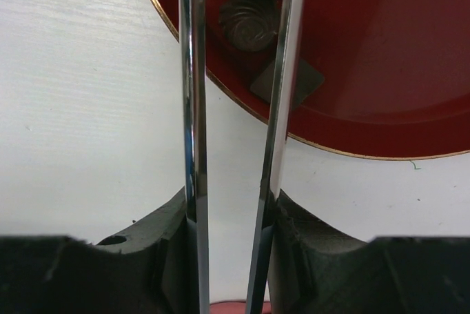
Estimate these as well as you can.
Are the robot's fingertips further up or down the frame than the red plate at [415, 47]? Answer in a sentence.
In the frame, the robot's fingertips appear further down.

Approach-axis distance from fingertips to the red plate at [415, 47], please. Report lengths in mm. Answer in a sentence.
Along where the gripper points, the separation between its tips and the red plate at [415, 47] is 61 mm.

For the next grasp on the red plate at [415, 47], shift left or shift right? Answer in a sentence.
The lateral correction needed for the red plate at [415, 47] is to the right.

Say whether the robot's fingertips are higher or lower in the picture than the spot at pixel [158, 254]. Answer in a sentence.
In the picture, the robot's fingertips appear higher than the spot at pixel [158, 254].

